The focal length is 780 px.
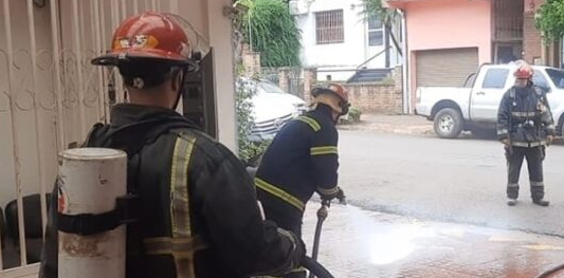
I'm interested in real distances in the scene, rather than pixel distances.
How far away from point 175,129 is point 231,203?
0.29 meters

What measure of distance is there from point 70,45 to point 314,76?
20.3m

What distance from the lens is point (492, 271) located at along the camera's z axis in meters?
6.77

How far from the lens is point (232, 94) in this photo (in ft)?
19.0

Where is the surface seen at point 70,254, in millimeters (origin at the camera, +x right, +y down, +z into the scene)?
(-577, 314, 2116)

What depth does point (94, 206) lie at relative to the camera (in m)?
2.09

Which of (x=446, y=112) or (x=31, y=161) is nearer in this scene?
(x=31, y=161)

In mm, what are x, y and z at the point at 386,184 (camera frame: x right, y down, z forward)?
(1619, 704, 12078)

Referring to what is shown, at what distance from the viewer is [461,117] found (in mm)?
17138

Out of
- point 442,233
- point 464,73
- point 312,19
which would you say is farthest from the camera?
point 312,19

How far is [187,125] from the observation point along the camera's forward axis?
2.28m

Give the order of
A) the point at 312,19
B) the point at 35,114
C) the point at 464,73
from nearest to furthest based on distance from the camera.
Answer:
the point at 35,114 < the point at 464,73 < the point at 312,19

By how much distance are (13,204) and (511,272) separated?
414 centimetres

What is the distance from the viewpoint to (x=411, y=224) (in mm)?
9125

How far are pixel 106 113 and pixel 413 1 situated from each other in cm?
1961

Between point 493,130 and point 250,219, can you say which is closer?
point 250,219

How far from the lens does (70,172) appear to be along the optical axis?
2096 mm

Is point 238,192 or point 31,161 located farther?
point 31,161

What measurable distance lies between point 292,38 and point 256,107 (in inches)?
452

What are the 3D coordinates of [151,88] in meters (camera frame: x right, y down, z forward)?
(-0.38, -0.15, 2.28)

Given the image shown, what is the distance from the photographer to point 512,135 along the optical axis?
9.85 m

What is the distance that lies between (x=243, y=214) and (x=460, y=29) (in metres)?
20.9

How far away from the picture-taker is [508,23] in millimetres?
21878
